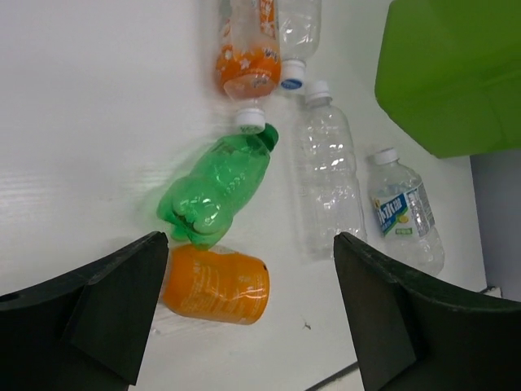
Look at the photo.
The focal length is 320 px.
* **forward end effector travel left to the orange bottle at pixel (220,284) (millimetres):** 30
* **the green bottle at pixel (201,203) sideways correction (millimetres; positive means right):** -42
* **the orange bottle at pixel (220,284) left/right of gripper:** left
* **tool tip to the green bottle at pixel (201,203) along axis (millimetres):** 75
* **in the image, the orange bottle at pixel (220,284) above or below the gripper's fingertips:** below
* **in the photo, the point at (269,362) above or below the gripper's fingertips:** below
